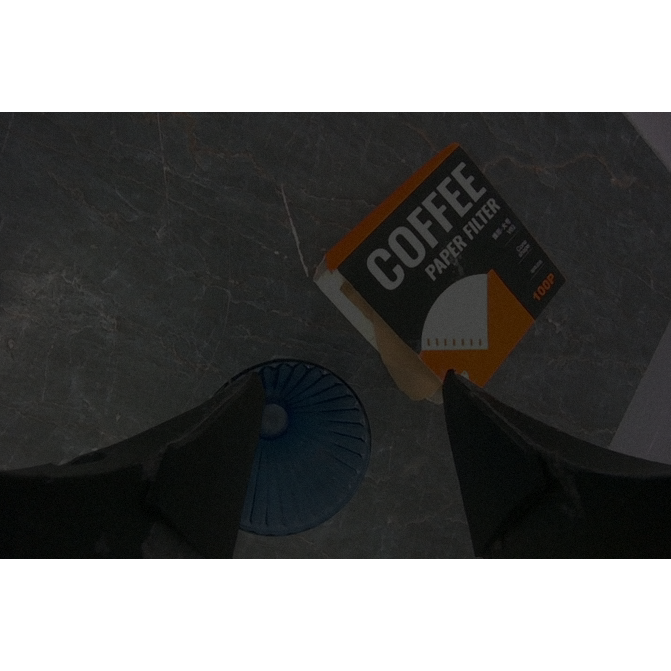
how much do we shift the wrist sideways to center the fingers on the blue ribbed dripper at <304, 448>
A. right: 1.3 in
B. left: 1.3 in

B

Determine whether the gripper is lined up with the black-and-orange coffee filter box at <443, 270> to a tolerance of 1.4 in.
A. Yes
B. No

B

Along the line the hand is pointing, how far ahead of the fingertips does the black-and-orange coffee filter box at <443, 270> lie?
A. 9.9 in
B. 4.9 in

B

